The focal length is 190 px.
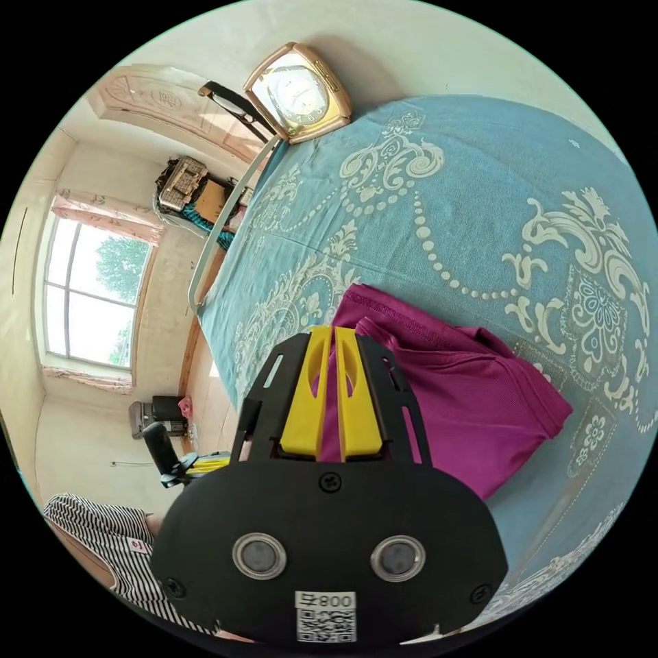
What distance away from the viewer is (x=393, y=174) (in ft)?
1.155

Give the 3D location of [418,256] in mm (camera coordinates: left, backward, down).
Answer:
(-152, -302, -137)

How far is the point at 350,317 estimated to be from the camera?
33.0 centimetres

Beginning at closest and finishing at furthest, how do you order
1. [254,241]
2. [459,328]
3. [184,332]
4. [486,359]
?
[486,359], [459,328], [254,241], [184,332]

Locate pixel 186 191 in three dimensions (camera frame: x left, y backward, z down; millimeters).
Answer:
(1860, -1600, -1813)

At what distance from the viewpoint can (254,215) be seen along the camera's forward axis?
2.639ft

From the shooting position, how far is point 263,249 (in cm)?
66.1

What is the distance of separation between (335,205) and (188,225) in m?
3.002

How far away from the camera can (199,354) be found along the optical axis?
3.446 metres

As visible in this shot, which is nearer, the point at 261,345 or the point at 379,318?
the point at 379,318

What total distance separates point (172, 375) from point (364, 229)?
203.33 inches

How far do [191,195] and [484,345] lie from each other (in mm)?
3123

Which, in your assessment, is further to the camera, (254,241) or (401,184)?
(254,241)

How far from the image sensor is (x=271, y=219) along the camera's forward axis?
0.684 metres

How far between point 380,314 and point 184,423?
5.513 meters

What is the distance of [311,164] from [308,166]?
0.024 metres

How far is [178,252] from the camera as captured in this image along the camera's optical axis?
2678 millimetres

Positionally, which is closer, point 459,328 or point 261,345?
point 459,328

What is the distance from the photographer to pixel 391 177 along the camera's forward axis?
13.96 inches

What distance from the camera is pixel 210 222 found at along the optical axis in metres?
2.239

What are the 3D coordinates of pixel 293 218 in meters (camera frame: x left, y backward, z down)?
(0.134, -0.579, -0.395)

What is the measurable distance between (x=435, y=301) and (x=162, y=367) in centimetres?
512.2

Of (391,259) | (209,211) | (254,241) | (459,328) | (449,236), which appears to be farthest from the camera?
(209,211)
